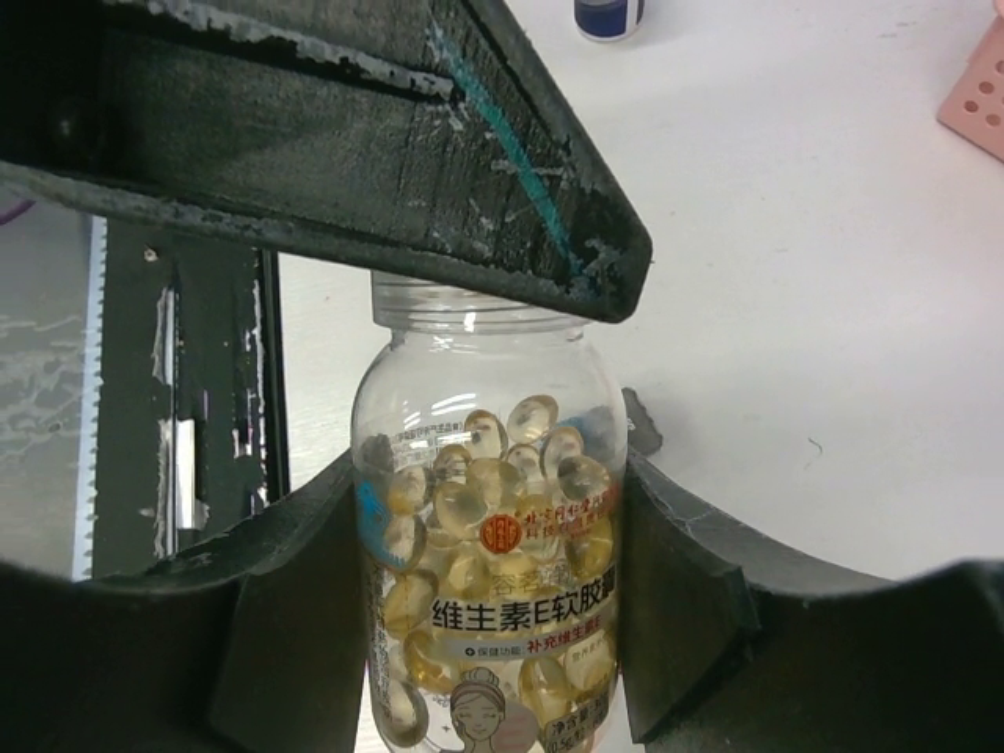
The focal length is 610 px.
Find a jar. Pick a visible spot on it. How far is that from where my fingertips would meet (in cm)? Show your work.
Where the fingertips would meet: at (494, 447), depth ≈ 14.9 cm
Jar: at (490, 422), depth ≈ 9.7 cm
Forward = object depth - fingertip depth = 9.7 - 14.9 = -5.2 cm
Right of the fingertips ≈ 0.0 cm
Down from the fingertips ≈ -1.0 cm
Total distance = √(forward² + right² + down²) = √((-5.2)² + 0.0² + (-1.0)²) = 5.3 cm
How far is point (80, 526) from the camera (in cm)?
37.6
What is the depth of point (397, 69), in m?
0.070
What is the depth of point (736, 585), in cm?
6.4
